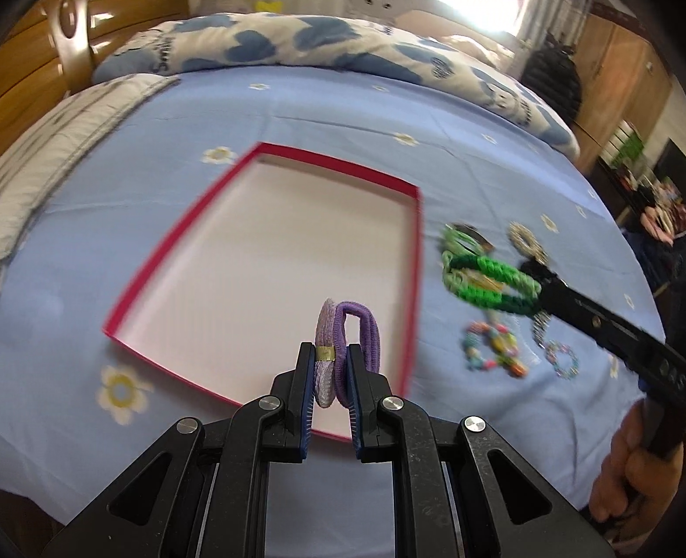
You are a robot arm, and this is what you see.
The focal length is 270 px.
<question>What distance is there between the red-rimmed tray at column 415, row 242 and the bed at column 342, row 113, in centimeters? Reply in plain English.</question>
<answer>I get 32.4 cm.</answer>
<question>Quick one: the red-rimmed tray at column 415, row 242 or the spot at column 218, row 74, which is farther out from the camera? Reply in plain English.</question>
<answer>The more distant is the spot at column 218, row 74.</answer>
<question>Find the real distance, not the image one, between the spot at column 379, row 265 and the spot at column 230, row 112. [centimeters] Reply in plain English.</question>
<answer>I'd say 38.3 cm.</answer>
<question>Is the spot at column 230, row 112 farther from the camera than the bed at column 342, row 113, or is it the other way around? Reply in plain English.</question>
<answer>The bed at column 342, row 113 lies farther out.</answer>
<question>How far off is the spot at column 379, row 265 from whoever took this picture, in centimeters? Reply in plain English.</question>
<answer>It's 25.4 cm away.</answer>
